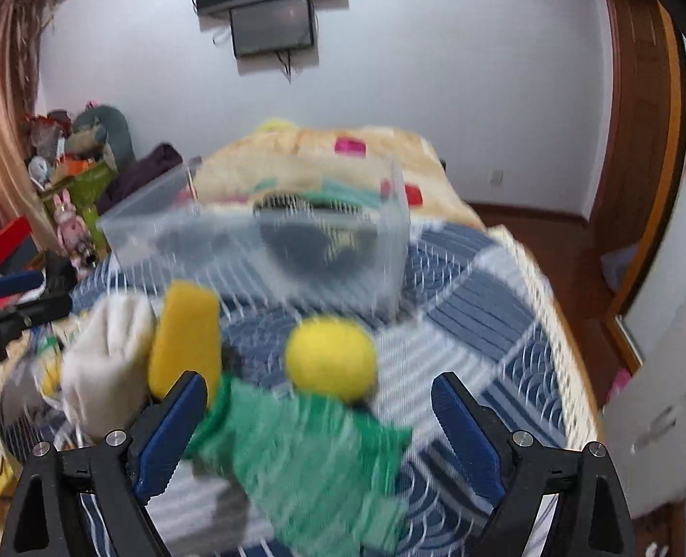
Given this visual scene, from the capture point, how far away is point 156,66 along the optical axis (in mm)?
1094

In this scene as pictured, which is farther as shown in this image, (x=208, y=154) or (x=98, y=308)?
(x=208, y=154)

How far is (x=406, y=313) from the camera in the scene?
0.207 meters

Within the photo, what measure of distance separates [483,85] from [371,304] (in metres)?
1.674

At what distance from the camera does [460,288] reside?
0.221 metres

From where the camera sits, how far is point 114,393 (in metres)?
0.102

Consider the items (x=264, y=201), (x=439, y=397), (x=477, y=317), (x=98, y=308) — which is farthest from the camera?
(x=264, y=201)

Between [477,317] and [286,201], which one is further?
[286,201]

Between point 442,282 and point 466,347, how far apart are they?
68mm

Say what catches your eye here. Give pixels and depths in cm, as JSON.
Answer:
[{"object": "yellow ball", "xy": [331, 357], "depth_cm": 13.5}, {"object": "green cloth", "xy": [311, 466], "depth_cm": 9.8}]

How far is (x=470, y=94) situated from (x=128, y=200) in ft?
5.447

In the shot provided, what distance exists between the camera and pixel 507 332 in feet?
0.590

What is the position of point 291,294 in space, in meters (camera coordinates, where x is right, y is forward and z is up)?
(-0.036, 0.207, -0.011)

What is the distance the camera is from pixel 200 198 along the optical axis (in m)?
0.348

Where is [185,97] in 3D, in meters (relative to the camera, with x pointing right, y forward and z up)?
(-0.822, 1.244, 1.008)

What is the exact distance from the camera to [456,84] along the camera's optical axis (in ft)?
4.129

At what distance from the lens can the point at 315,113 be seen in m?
1.380

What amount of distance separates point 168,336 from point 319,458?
0.303ft
